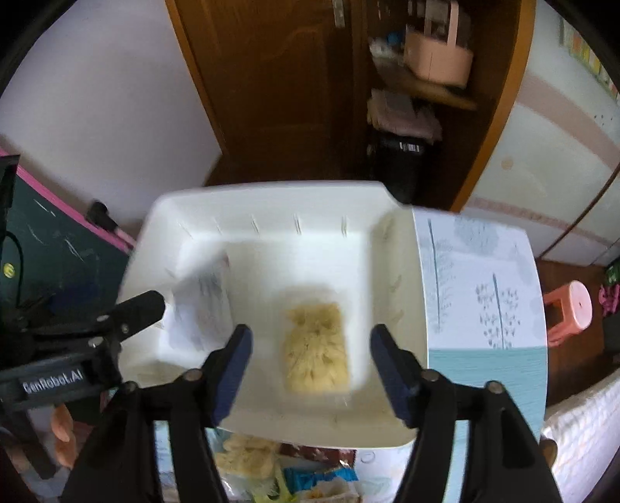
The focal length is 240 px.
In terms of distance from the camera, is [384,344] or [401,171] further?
[401,171]

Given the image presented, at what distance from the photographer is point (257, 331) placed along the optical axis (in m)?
0.27

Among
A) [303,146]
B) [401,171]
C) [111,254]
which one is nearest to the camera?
[111,254]

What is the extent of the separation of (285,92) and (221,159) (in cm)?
63.0

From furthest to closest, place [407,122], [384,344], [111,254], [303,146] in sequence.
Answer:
[303,146] → [407,122] → [111,254] → [384,344]

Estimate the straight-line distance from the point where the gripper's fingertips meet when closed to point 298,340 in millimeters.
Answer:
106

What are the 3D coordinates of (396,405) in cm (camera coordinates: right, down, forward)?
(3.2, 5.2, 7.3)

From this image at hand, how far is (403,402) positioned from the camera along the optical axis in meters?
0.07

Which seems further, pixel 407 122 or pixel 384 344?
pixel 407 122

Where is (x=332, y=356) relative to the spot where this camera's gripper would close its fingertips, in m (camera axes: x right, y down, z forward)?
(0.020, 0.050, 0.086)

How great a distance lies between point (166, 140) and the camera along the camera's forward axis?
2.843ft

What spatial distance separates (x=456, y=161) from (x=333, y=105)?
0.76 metres

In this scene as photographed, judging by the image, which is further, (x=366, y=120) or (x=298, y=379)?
(x=366, y=120)

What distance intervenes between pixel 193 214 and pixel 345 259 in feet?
0.71

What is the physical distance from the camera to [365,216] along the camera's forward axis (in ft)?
0.91

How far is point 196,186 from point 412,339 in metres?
1.37

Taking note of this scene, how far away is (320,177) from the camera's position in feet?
4.26

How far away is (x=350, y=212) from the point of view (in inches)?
10.84

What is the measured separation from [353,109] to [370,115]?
18.8 cm

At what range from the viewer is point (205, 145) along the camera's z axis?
1198 millimetres

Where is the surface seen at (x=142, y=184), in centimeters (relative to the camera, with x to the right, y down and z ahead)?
(-72.7, -35.5, 79.3)

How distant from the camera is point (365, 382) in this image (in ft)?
0.75

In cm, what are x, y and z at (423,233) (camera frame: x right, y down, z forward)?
(15.8, -4.7, 30.5)

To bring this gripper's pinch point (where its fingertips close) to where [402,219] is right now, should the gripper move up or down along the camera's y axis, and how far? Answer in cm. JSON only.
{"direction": "up", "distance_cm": 8.8}

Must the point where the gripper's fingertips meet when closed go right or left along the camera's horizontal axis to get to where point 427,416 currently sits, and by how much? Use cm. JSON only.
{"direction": "right", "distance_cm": 3.3}

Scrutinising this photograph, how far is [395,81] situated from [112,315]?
75.8cm

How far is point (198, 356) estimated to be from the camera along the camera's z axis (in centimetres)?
25.5
